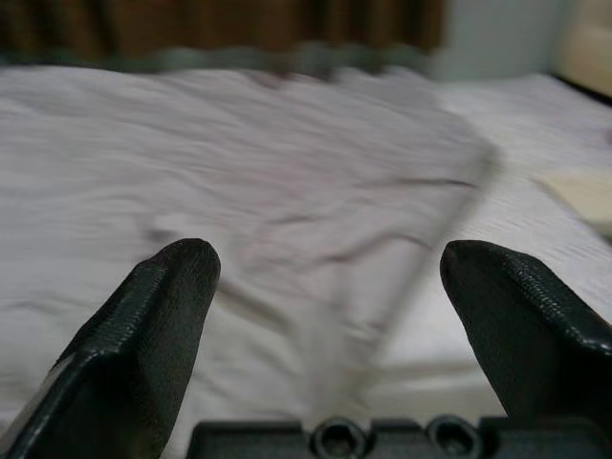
Question: What's the front-to-back distance from the spot at (392, 382) to the spot at (494, 214), relative to the camera?
A: 97 millimeters
B: 664 millimeters
C: 350 millimeters
D: 184 millimeters
Answer: D: 184 millimeters

Question: The spot at (332, 230) or the spot at (136, 346), which one's closer?
A: the spot at (136, 346)
B: the spot at (332, 230)
Answer: A: the spot at (136, 346)

Question: Check: the spot at (41, 287) nearer than 200 millimeters to camera?
A: Yes
B: No
Answer: B: No

Question: What is the distance between the camera and the spot at (143, 212)?
A: 283 millimeters
B: 564 millimeters
C: 1122 millimeters
Answer: B: 564 millimeters

Question: How far is the spot at (494, 214) away from the spot at (143, 212)?
A: 531 millimeters
B: 249 millimeters
Answer: A: 531 millimeters

Question: The spot at (82, 357) is how far from the camera?
A: 110 millimeters
B: 57 millimeters
Answer: B: 57 millimeters

